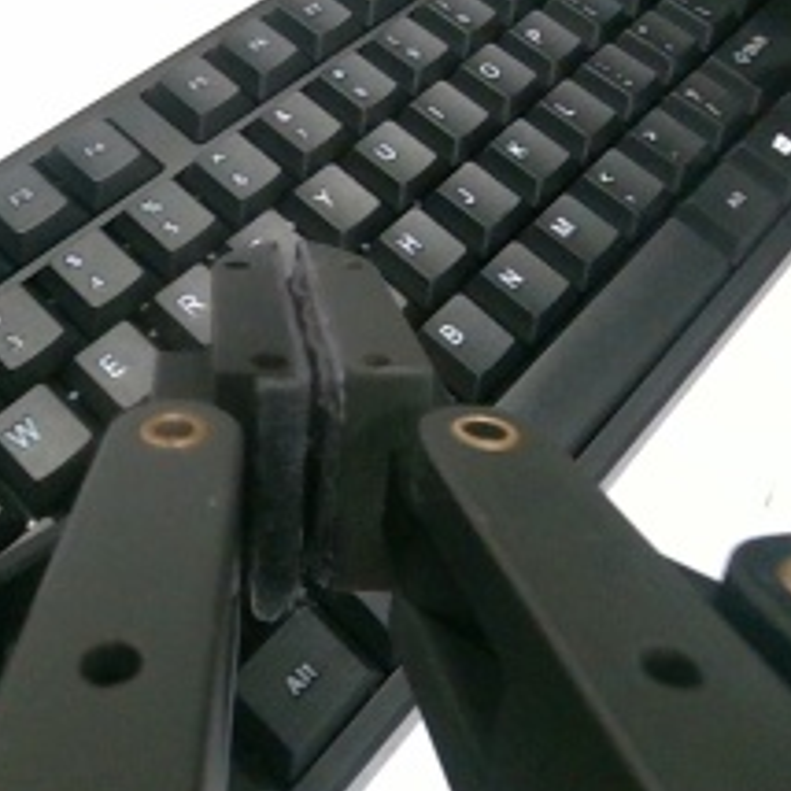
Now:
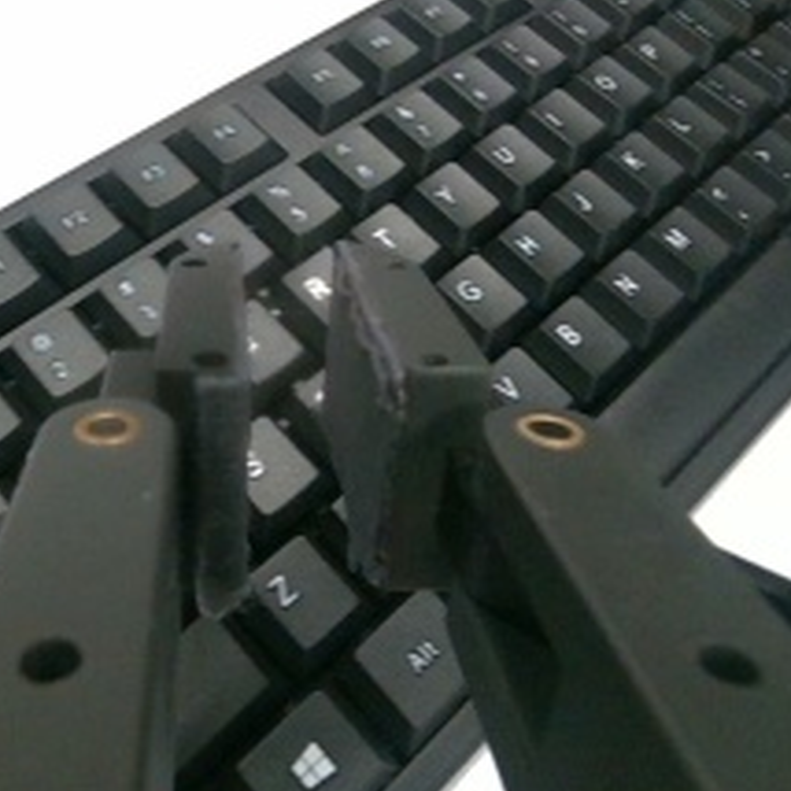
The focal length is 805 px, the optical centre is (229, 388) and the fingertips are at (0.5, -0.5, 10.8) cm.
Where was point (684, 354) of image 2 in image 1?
[571, 345]
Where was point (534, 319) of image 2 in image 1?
[418, 320]
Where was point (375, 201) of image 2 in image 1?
[252, 210]
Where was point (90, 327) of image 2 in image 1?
out of view
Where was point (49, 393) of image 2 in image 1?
out of view
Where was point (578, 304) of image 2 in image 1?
[461, 302]
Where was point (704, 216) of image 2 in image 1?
[590, 202]
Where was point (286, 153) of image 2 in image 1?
[161, 166]
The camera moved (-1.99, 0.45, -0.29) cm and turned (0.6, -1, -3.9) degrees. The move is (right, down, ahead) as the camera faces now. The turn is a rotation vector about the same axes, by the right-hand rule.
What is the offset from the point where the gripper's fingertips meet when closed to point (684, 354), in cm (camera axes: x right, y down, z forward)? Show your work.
Match in image 1: (571, 345)
Lens distortion: small
Corrected for the turn = (571, 345) rotated by (-0.6, 1, 3.9) degrees = (589, 377)
Shift in x = 589 - 684 = -95 px
Pixels from centre = 589 - 229 = 360 px
Depth = (focal length * move right - pixels from centre * move ahead) / shift = (805 * (-1.99) - 360 * (-0.29)) / (-95) = (-1601.95 - (-104.4)) / (-95) = -1497.55 / (-95) = 15.8 cm
Right of the camera = (x - centre x) * depth / focal length = (684 - 229) * 15.8 / 805 = 8.9 cm
Down from the camera = (y - centre y) * depth / focal length = (354 - 388) * 15.8 / 805 = -0.7 cm
Offset = (right, down, depth) - fingertips = (8.9, -0.7, 15.8) - (0.5, -0.5, 10.8) = (8.4, -0.2, 5.0) cm
Between the fingers? no
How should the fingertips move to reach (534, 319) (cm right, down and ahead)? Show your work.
Match in image 1: (418, 320)
Lens distortion: small
Corrected for the turn = (418, 320) rotated by (-0.6, 1, 3.9) degrees = (437, 342)
Shift in x = 437 - 534 = -97 px
Pixels from centre = 437 - 229 = 208 px
Depth = (focal length * move right - pixels from centre * move ahead) / shift = (805 * (-1.99) - 208 * (-0.29)) / (-97) = (-1601.95 - (-60.32)) / (-97) = -1541.63 / (-97) = 15.9 cm
Right of the camera = (x - centre x) * depth / focal length = (534 - 229) * 15.9 / 805 = 6.0 cm
Down from the camera = (y - centre y) * depth / focal length = (319 - 388) * 15.9 / 805 = -1.4 cm
Offset = (right, down, depth) - fingertips = (6.0, -1.4, 15.9) - (0.5, -0.5, 10.8) = (5.5, -0.9, 5.1) cm
Between the fingers? no
